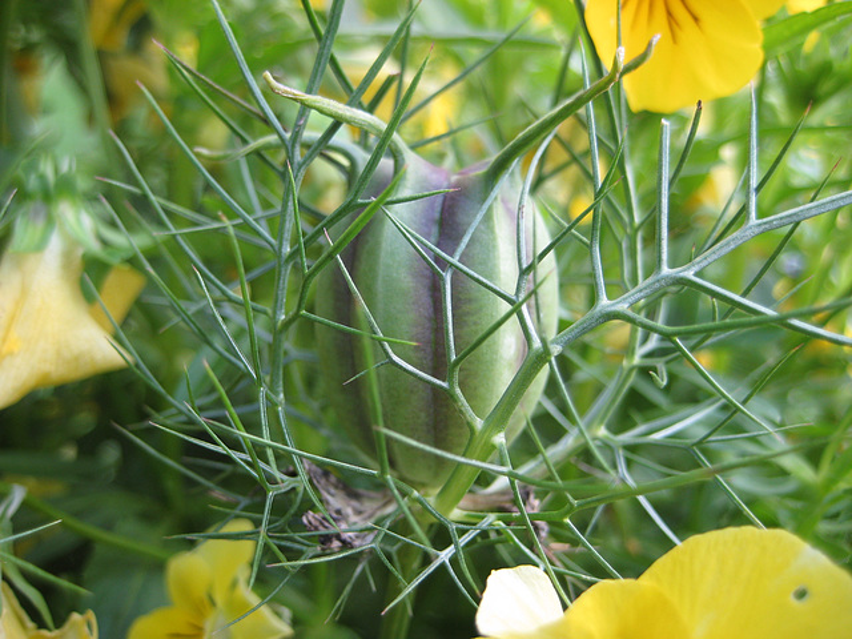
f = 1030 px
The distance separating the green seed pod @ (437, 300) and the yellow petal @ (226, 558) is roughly 35 mm.
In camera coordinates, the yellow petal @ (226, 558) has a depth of 98 mm.
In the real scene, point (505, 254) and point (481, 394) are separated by 11 mm, point to point.
